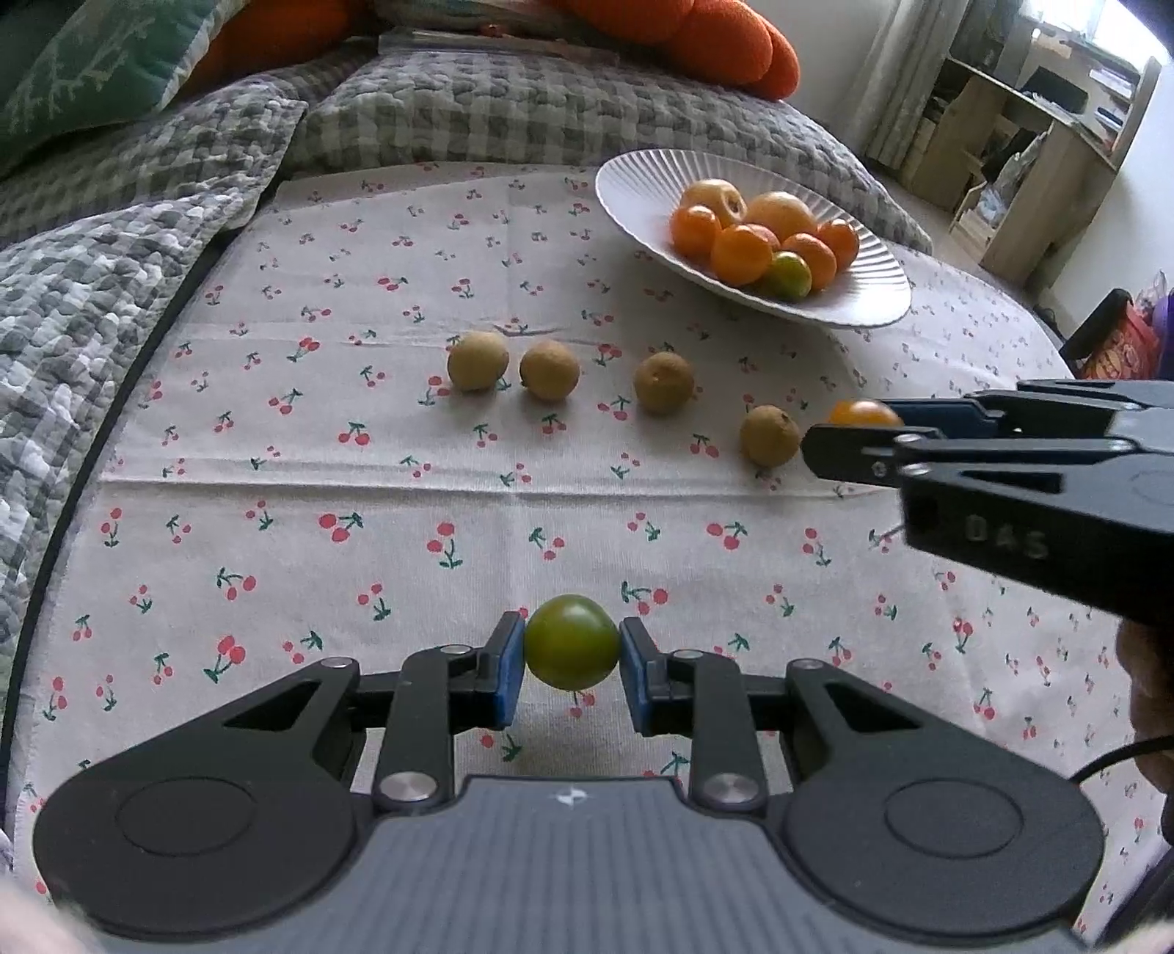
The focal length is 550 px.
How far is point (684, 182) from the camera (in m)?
0.34
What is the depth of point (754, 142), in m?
0.39
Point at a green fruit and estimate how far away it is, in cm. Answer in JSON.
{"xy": [572, 641], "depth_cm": 14.0}
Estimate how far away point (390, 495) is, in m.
0.21
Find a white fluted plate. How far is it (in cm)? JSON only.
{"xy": [637, 187], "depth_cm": 31.7}
